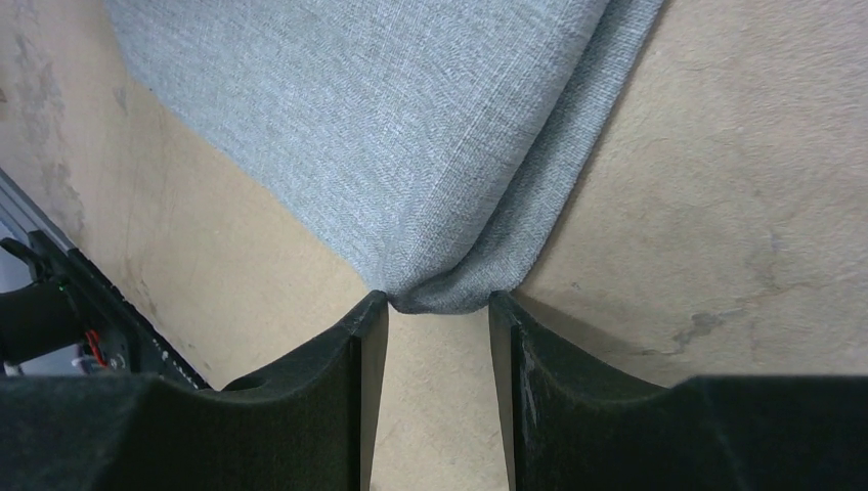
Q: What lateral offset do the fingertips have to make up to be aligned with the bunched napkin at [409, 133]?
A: 0.9 cm to the left.
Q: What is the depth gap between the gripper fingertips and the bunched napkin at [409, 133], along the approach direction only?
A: 4.2 cm or so.
